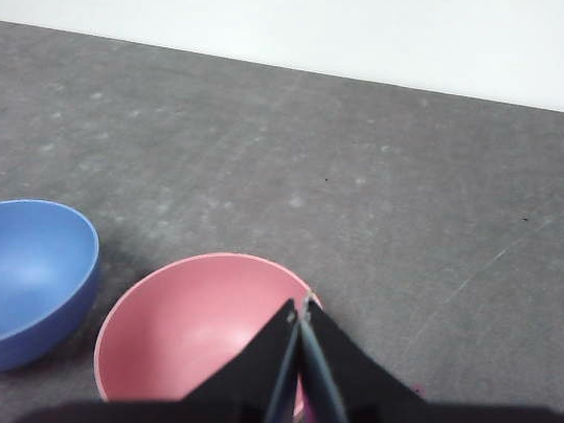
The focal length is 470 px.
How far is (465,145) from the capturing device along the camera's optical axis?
0.631 metres

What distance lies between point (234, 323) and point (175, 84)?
18.82 inches

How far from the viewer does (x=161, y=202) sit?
0.522 meters

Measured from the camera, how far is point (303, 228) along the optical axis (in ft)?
1.629

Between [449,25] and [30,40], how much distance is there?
70.2 centimetres

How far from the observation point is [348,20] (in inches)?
28.80

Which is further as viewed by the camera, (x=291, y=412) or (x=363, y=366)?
(x=291, y=412)

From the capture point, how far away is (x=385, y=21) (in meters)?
0.716

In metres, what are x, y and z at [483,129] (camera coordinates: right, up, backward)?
(0.287, 0.117, -0.665)

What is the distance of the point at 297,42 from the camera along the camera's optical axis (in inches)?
30.63

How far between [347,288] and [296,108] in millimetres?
347

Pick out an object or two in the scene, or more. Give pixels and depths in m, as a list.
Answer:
- red bowl (193,327): 0.371 m
- blue bowl (15,277): 0.417 m

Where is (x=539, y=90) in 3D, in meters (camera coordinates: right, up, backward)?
(0.390, 0.184, -0.708)

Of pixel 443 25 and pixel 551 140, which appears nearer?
pixel 551 140

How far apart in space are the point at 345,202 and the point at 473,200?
150 mm

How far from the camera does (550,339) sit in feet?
1.297

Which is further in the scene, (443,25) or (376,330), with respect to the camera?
(443,25)

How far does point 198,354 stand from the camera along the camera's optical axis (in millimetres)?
369
